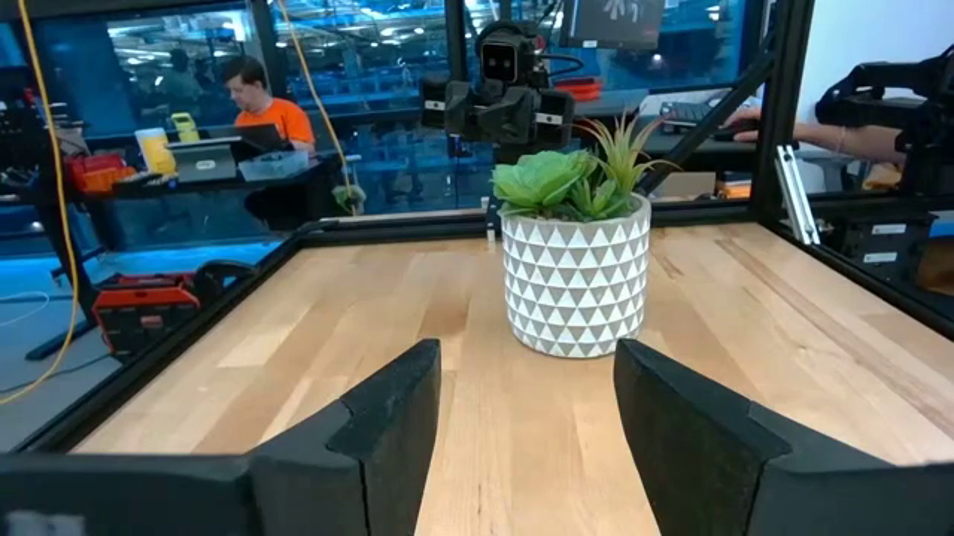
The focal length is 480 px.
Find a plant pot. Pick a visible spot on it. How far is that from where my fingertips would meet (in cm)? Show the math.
Where the fingertips would meet: pixel (525, 357), depth: about 11.0 cm
Plant pot: pixel (574, 262), depth: about 40.1 cm
Ahead = object depth - fingertip depth = 40.1 - 11.0 = 29.1 cm
Right of the fingertips: about 6.7 cm
Down from the fingertips: about -2.8 cm
Straight-line distance = sqrt(ahead^2 + right^2 + down^2) = sqrt(29.1^2 + 6.7^2 + (-2.8)^2) = 30.0 cm
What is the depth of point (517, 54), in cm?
52.7
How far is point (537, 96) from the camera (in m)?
0.54
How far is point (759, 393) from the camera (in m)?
0.36
